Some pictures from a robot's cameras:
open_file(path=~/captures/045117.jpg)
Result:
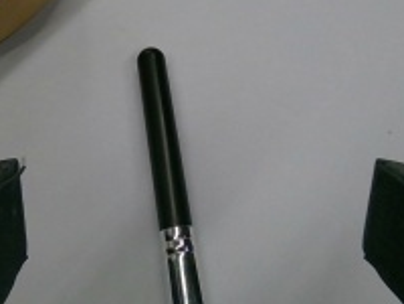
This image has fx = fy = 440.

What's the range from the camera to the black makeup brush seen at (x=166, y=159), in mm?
159 mm.
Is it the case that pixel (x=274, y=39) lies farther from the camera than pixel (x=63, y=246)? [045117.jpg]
Yes.
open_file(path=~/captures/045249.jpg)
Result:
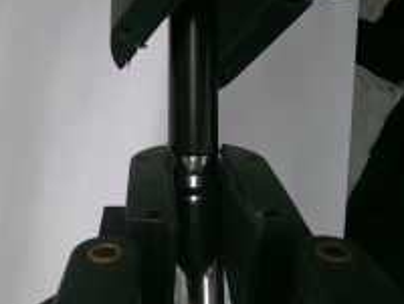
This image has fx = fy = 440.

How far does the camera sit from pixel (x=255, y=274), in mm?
75 mm.
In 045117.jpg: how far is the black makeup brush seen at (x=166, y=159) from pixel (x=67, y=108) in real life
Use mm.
48 mm.
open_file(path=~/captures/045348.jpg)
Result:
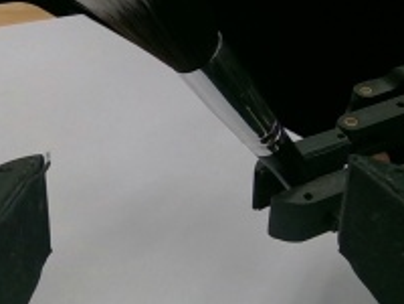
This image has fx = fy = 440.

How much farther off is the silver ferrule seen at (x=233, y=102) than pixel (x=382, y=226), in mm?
27 mm.
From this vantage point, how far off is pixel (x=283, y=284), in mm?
303 mm.
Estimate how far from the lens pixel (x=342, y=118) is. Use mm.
188 mm.
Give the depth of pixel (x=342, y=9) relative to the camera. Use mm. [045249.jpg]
247 mm.
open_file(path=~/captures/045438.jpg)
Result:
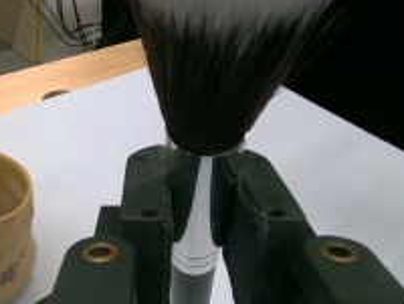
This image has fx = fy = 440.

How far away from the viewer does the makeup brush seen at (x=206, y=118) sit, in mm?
77 mm.
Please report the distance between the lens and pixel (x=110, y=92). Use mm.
491 mm.
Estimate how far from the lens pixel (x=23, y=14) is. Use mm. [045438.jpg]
1622 mm.
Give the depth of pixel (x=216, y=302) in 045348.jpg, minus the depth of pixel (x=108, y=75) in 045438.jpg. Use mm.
-292 mm.
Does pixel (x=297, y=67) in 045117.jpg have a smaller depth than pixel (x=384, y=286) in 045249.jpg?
No.
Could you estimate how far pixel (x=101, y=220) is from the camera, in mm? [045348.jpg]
292 mm.
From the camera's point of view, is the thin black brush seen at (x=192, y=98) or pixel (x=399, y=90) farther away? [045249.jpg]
Pixel (x=399, y=90).
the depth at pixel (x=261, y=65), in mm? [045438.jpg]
71 mm.
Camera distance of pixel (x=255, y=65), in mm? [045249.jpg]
229 mm.
